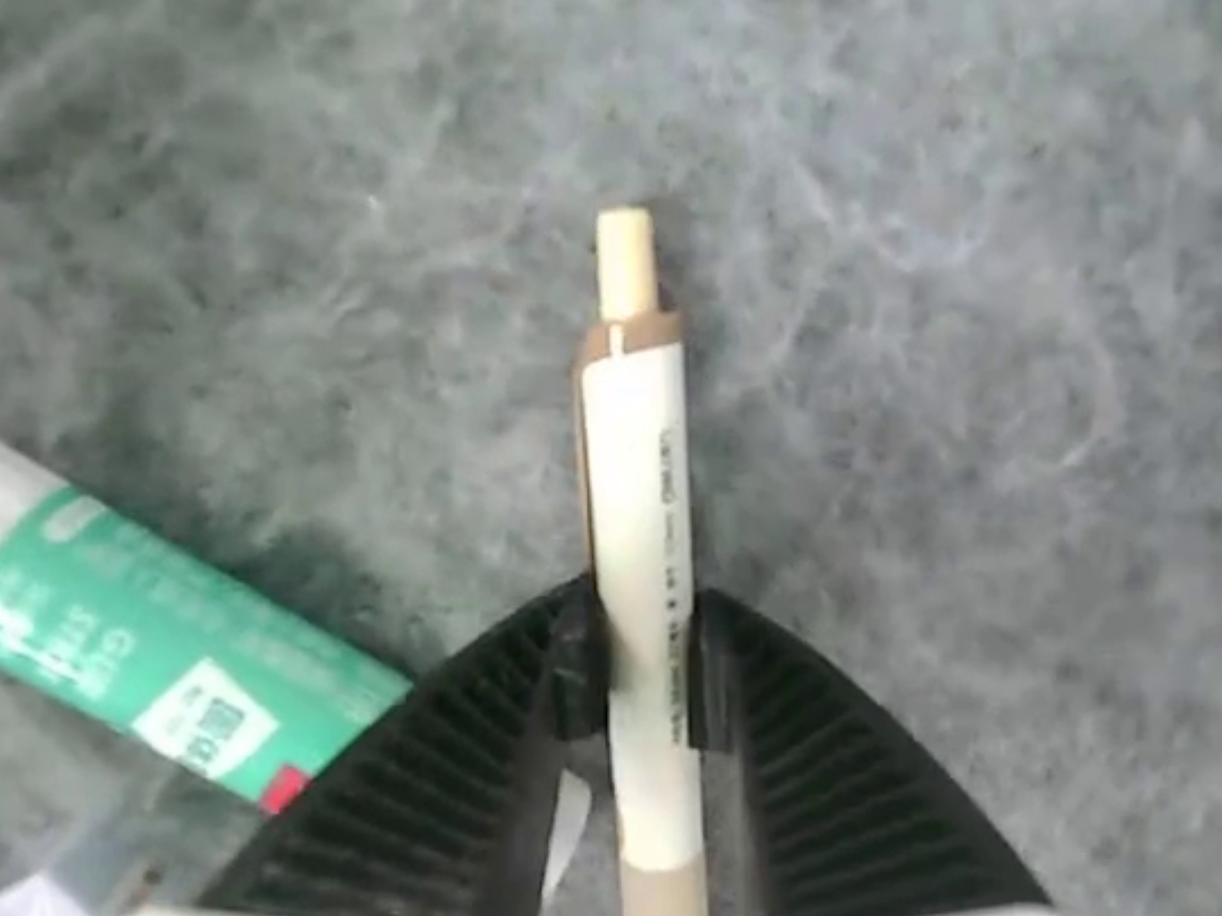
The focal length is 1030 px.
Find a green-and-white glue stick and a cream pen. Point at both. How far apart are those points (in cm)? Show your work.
Green-and-white glue stick: at (162, 633), depth: about 12.6 cm
Cream pen: at (642, 540), depth: about 12.3 cm
Gap in the image plane: about 6.0 cm
Depth gap = 12.6 - 12.3 = 0.3 cm
Straight-line distance = sqrt(gap in the image plane^2 + depth gap^2) = sqrt(6.0^2 + 0.3^2) = 6.0 cm
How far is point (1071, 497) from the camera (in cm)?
13.4
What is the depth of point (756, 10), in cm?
11.4
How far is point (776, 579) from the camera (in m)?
0.137
